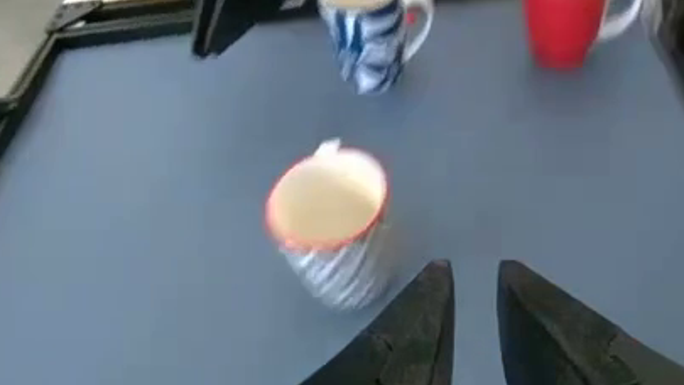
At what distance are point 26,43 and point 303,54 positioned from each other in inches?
93.31

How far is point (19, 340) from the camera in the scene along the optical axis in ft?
1.63

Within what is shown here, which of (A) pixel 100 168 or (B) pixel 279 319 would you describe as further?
(A) pixel 100 168

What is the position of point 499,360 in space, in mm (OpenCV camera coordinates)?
(116, 124, 391)

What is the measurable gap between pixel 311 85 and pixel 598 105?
315 mm

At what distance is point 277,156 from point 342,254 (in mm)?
225

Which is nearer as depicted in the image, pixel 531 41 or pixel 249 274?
pixel 249 274

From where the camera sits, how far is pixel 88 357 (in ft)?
1.55

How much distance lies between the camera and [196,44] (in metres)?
0.45

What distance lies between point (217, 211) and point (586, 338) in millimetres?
497

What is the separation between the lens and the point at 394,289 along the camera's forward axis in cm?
44.8

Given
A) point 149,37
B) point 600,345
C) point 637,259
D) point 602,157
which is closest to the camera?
point 600,345

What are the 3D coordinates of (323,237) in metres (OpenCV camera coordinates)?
(-0.011, 0.031, 0.383)

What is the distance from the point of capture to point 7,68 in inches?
97.82

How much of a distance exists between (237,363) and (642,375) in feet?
1.35

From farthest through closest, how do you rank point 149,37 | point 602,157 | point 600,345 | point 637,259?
point 149,37, point 602,157, point 637,259, point 600,345

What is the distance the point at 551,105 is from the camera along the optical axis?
53.7cm

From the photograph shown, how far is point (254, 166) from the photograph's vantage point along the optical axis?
0.57 m

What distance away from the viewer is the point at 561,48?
1.767ft

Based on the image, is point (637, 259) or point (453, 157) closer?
point (637, 259)

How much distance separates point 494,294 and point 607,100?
9.97 inches

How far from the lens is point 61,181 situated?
0.61 metres

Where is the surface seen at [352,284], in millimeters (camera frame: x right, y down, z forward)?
(9, 68, 410)
